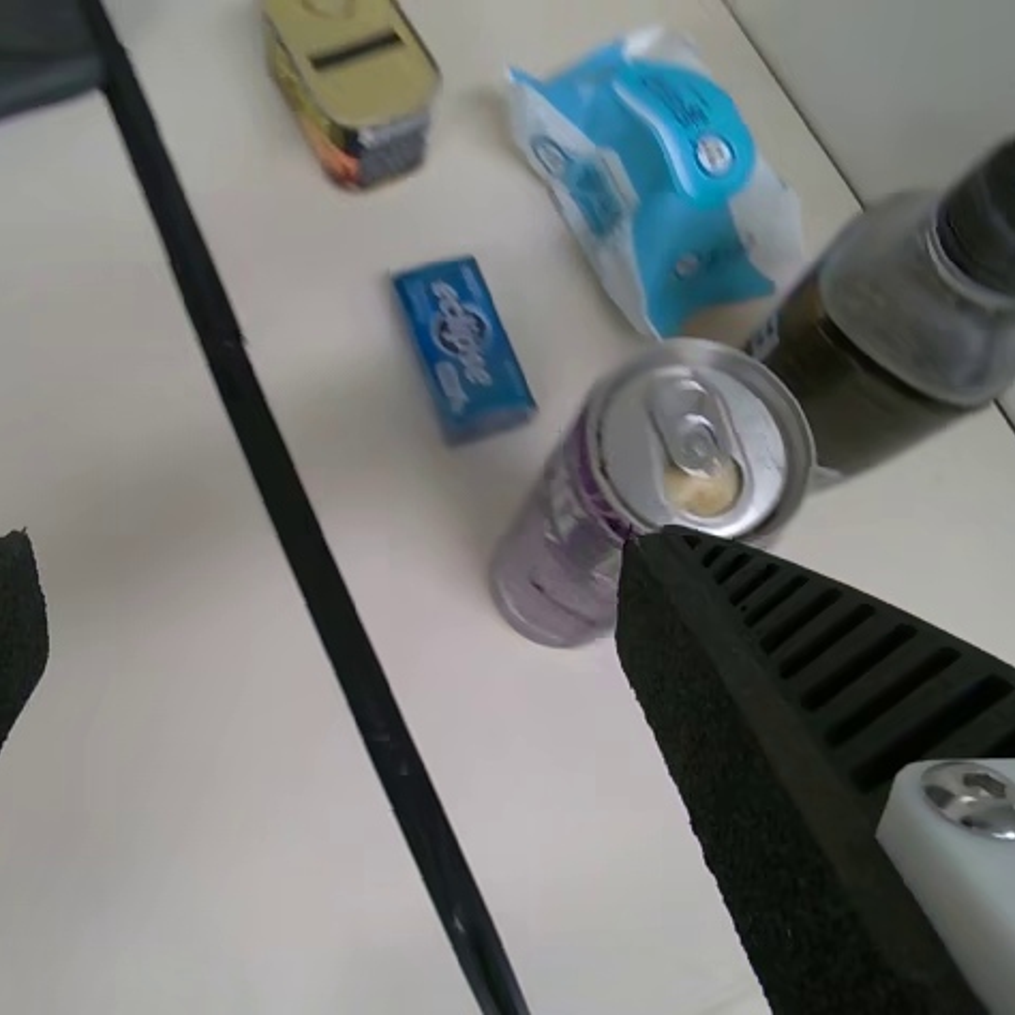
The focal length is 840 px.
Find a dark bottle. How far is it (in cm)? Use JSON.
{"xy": [919, 313], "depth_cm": 24.2}
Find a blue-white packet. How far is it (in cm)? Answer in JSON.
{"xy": [682, 217], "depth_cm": 33.6}
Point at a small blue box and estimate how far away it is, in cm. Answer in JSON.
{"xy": [467, 360], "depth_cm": 35.3}
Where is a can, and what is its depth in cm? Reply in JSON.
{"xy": [692, 437], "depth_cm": 20.4}
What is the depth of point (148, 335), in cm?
37.2
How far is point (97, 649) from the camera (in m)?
0.332
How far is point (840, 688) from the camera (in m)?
0.081
